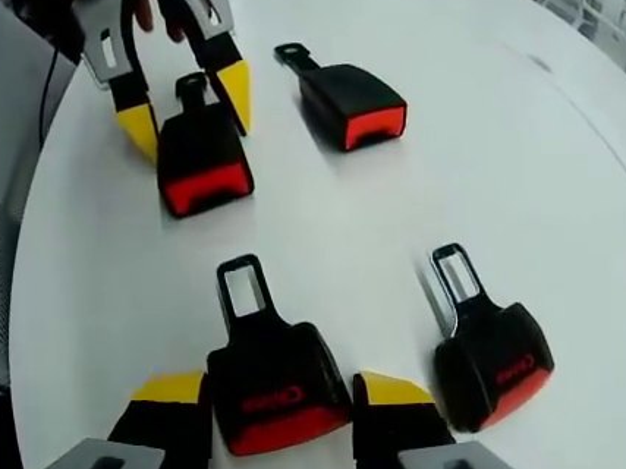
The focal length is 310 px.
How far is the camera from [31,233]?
16.4 centimetres

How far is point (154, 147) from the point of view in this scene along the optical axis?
172mm

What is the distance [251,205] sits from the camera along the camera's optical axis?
0.175 meters

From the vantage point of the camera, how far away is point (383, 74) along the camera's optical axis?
0.828ft

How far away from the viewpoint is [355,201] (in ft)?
0.582

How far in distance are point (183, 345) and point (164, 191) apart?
0.081 metres

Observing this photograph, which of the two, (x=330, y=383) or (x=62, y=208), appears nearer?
(x=330, y=383)

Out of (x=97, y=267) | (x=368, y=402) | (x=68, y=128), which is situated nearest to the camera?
(x=368, y=402)

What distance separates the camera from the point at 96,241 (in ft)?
0.531

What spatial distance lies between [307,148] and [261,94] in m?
0.076

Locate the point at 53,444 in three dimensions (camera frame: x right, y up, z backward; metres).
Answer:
(-0.139, -0.119, -0.094)

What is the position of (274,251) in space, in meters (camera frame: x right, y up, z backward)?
(-0.020, -0.009, -0.161)

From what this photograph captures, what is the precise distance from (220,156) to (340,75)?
108 millimetres

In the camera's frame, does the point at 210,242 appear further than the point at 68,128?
No

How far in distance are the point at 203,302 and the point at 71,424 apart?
107 mm

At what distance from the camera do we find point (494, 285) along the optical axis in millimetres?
152

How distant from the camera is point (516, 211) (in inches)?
7.00

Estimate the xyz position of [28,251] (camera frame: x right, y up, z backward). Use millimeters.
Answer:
(-208, -11, -156)

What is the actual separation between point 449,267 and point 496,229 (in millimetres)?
48

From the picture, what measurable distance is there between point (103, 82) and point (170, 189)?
0.086m

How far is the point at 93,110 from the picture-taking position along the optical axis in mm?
240

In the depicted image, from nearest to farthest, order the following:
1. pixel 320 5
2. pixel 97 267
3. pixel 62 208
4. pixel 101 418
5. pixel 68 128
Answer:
pixel 101 418 < pixel 97 267 < pixel 62 208 < pixel 68 128 < pixel 320 5

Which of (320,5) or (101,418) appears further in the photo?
(320,5)
